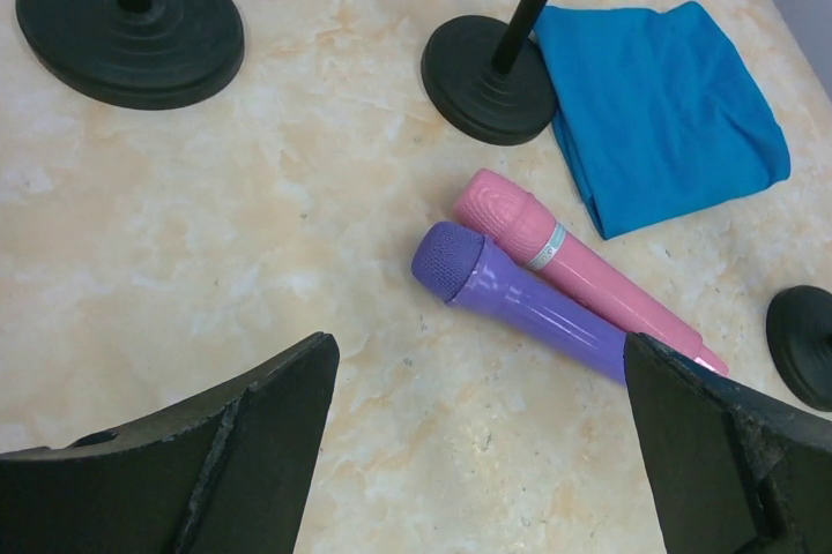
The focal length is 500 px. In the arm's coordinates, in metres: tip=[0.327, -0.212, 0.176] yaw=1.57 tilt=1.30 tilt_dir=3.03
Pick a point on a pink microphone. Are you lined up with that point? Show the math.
Pink microphone: at (497, 208)
Going straight down, the gripper lands at: (375, 412)
Offset right in the image ≈ 0.056 m
Offset up in the image ≈ 0.122 m
Image right, in the arm's axes = (cos(yaw), sin(yaw)) = (cos(1.57), sin(1.57)) = (0.001, 1.000)
Image up, in the arm's axes = (-sin(yaw), cos(yaw)) = (-1.000, 0.001)
Move = offset right · image right + offset up · image up = 0.056 · (0.001, 1.000) + 0.122 · (-1.000, 0.001) = (-0.122, 0.056) m
New position = tip + move = (0.327, -0.212) + (-0.122, 0.056) = (0.205, -0.156) m
Length of the move = √((-0.122)² + 0.056²) = 0.134 m
Lined up (within 0.02 m)? 0.134 ≥ 0.02, so no
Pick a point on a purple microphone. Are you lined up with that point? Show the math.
Purple microphone: at (462, 266)
Going straight down, the gripper lands at: (375, 412)
Offset right in the image ≈ 0.033 m
Offset up in the image ≈ 0.078 m
Image right, in the arm's axes = (cos(yaw), sin(yaw)) = (cos(1.57), sin(1.57)) = (0.001, 1.000)
Image up, in the arm's axes = (-sin(yaw), cos(yaw)) = (-1.000, 0.001)
Move = offset right · image right + offset up · image up = 0.033 · (0.001, 1.000) + 0.078 · (-1.000, 0.001) = (-0.078, 0.033) m
New position = tip + move = (0.327, -0.212) + (-0.078, 0.033) = (0.249, -0.179) m
Length of the move = √((-0.078)² + 0.033²) = 0.085 m
Lined up (within 0.02 m)? 0.085 ≥ 0.02, so no
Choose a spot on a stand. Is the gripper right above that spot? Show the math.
Stand: at (483, 68)
Going straight down, the gripper lands at: (375, 412)
Offset right in the image ≈ 0.052 m
Offset up in the image ≈ 0.251 m
Image right, in the arm's axes = (cos(yaw), sin(yaw)) = (cos(1.57), sin(1.57)) = (0.001, 1.000)
Image up, in the arm's axes = (-sin(yaw), cos(yaw)) = (-1.000, 0.001)
Move = offset right · image right + offset up · image up = 0.052 · (0.001, 1.000) + 0.251 · (-1.000, 0.001) = (-0.251, 0.052) m
New position = tip + move = (0.327, -0.212) + (-0.251, 0.052) = (0.076, -0.160) m
Length of the move = √((-0.251)² + 0.052²) = 0.256 m
Lined up (within 0.02 m)? 0.256 ≥ 0.02, so no
